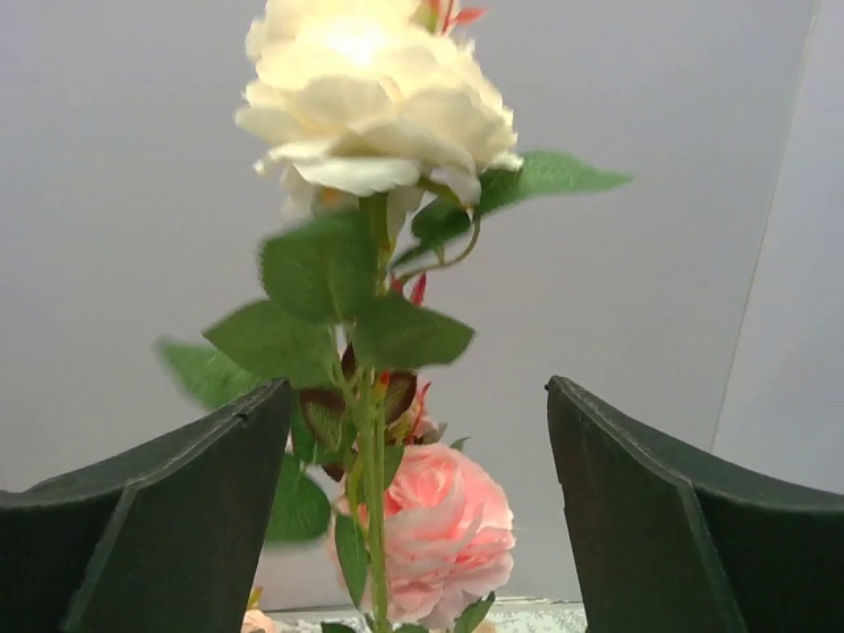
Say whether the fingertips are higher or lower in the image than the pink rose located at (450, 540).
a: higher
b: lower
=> a: higher
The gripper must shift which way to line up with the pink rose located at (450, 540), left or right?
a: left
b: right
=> b: right
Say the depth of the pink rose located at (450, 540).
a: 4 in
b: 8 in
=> b: 8 in
